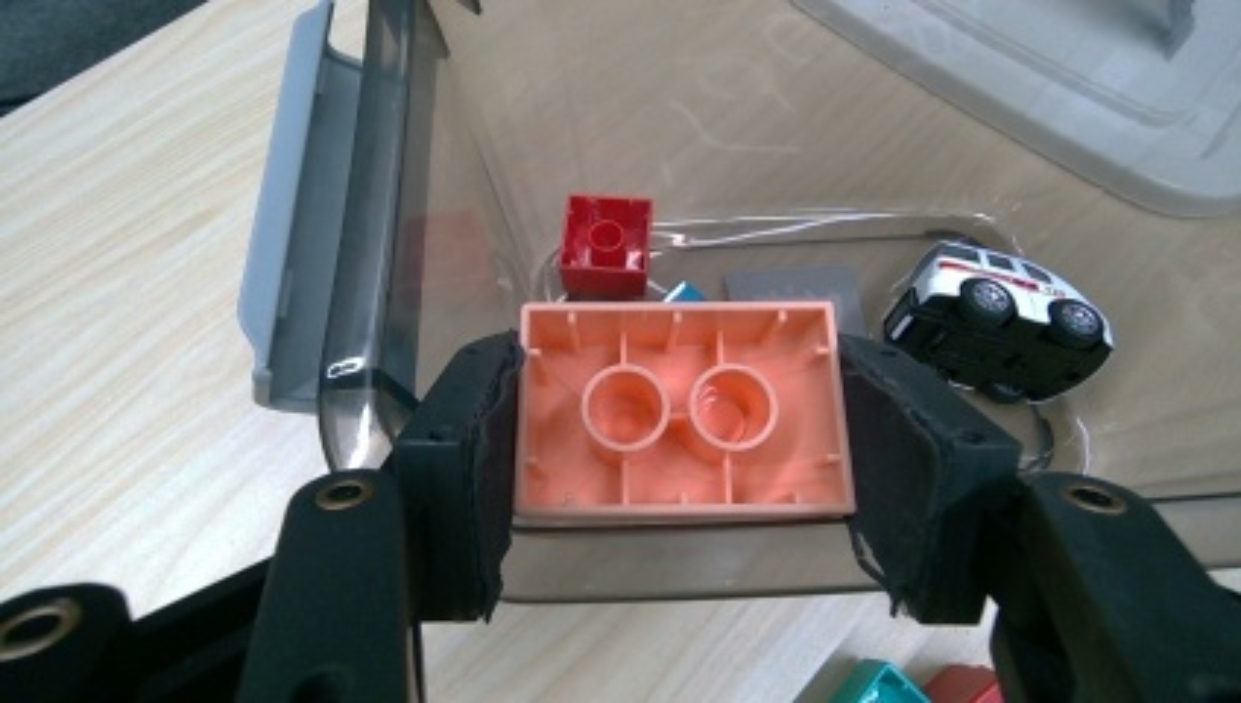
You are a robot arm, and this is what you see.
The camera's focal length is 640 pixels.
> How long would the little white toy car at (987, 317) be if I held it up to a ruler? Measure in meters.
Somewhere around 0.064m.
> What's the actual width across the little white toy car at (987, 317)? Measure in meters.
Around 0.046m across.
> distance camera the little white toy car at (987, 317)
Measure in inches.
The depth is 7.8in.
